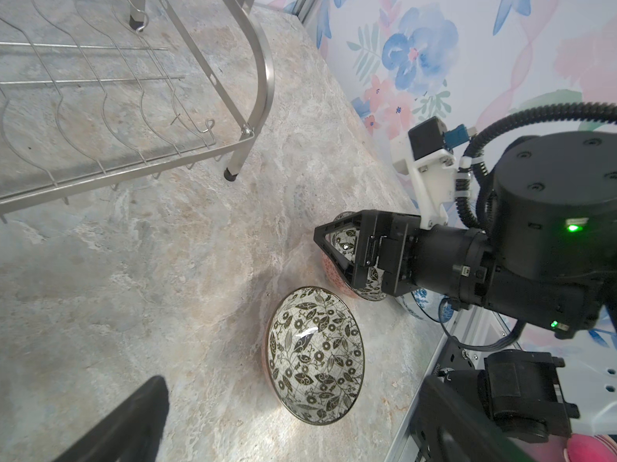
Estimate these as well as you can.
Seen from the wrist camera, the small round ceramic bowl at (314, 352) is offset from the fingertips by 2.3 centimetres right.
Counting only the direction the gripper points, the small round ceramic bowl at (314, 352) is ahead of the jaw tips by 15.5 centimetres.
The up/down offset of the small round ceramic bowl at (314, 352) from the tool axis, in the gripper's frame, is 15.9 centimetres down.
